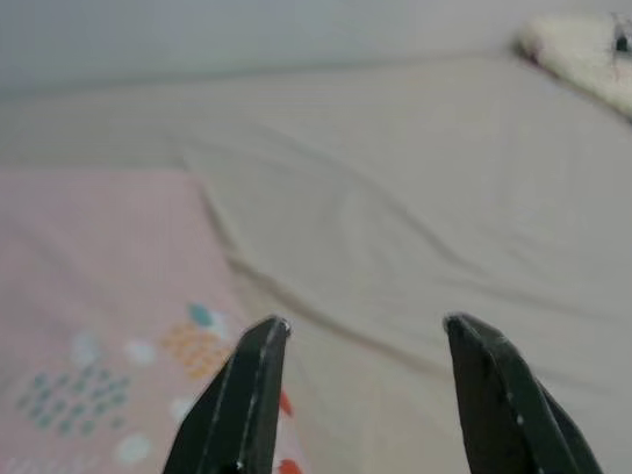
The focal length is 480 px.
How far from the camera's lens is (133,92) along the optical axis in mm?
829

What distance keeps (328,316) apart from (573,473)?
1.499 feet

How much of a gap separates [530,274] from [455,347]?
0.54 meters

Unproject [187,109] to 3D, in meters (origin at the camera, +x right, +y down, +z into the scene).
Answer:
(-0.214, -0.211, 0.810)

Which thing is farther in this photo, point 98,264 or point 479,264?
point 479,264

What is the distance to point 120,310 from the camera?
36.0 centimetres

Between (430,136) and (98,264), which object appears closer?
(98,264)

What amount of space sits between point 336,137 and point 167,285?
46.7 cm

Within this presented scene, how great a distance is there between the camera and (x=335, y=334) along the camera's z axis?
501mm

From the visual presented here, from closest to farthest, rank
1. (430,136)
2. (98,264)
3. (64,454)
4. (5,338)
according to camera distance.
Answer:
(64,454) → (5,338) → (98,264) → (430,136)

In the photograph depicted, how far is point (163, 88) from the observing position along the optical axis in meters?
0.84

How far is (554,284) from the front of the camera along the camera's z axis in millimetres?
581

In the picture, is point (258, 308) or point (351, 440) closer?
point (351, 440)

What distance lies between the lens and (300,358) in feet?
1.56

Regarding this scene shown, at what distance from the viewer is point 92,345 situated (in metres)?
0.33

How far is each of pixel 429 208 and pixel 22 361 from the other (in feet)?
1.69

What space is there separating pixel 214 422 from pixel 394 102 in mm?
862

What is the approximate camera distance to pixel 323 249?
1.936ft

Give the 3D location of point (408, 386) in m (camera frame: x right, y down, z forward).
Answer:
(0.092, 0.150, 0.465)

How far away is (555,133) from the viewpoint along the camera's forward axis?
87.1 cm

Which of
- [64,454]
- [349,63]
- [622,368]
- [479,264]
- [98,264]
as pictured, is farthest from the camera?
[349,63]

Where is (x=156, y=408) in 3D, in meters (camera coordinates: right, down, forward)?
(-0.103, 0.110, 0.305)

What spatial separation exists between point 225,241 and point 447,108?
1.722ft
